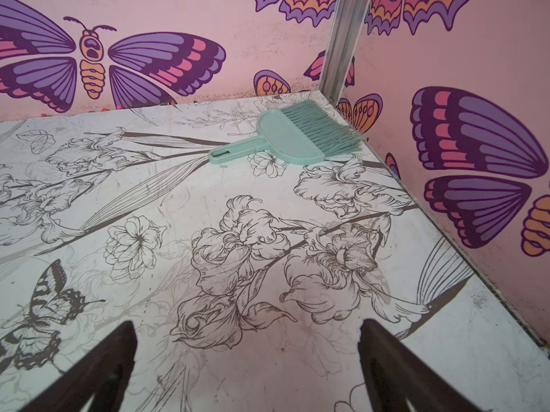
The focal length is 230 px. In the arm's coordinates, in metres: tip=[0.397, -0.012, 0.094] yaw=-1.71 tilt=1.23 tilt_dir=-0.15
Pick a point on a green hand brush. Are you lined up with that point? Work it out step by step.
Green hand brush: at (292, 137)
Where the gripper would land if it went straight down: (245, 375)
Error right in the image ≈ 0.061 m
Error up in the image ≈ 0.251 m
Image right, in the arm's axes = (cos(yaw), sin(yaw)) = (cos(-1.71), sin(-1.71)) = (-0.139, -0.990)
Image up, in the arm's axes = (-sin(yaw), cos(yaw)) = (0.990, -0.139)
Move = error right × image right + error up × image up = 0.061 × (-0.139, -0.990) + 0.251 × (0.990, -0.139) = (0.240, -0.095) m
Target = tip + move = (0.397, -0.012) + (0.240, -0.095) = (0.637, -0.107) m
Length of the move = √(0.240² + (-0.095)²) = 0.258 m
Lined up (within 0.02 m)? 0.258 ≥ 0.02, so no
